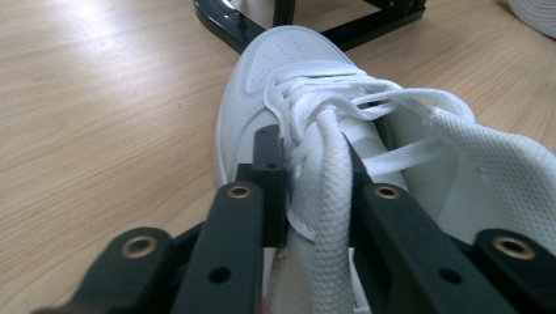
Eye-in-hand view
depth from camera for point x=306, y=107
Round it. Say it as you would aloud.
Eleven centimetres
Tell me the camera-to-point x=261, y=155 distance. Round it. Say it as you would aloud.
Nine centimetres
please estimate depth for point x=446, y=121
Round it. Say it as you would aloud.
Nine centimetres
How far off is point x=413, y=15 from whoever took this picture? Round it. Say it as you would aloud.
Thirty-six centimetres
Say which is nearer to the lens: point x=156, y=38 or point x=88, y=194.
Point x=88, y=194
